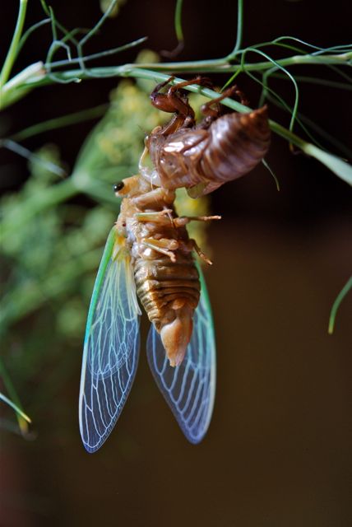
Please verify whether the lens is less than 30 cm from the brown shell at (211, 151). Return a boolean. true
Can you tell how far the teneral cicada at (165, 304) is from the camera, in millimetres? 159 mm
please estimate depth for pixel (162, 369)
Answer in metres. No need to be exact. 0.20 m
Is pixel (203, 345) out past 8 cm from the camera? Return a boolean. true
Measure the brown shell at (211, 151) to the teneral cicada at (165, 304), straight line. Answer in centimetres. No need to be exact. 3 cm
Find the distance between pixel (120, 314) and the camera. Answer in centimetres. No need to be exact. 17 cm
